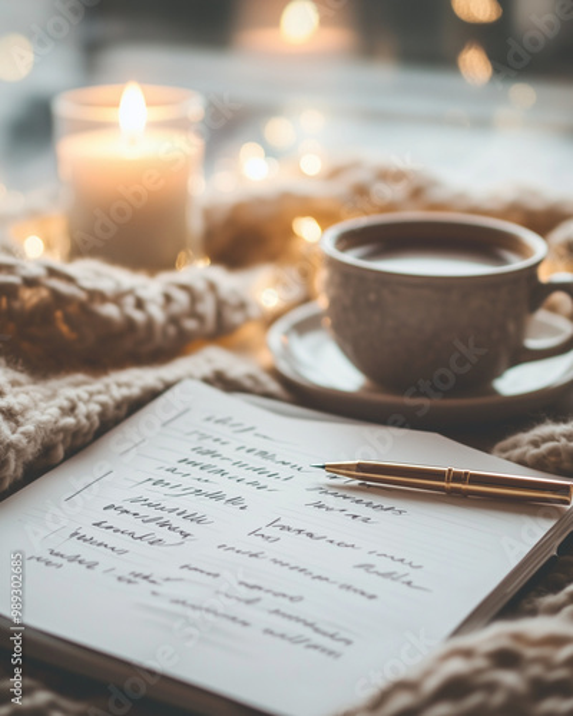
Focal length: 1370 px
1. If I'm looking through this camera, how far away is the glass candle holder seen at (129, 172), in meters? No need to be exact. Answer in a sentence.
The glass candle holder seen at (129, 172) lies at roughly 0.69 metres from the camera.
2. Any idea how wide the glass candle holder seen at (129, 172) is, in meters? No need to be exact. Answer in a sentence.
To fit around the glass candle holder seen at (129, 172), the fingers should spread 0.07 metres.
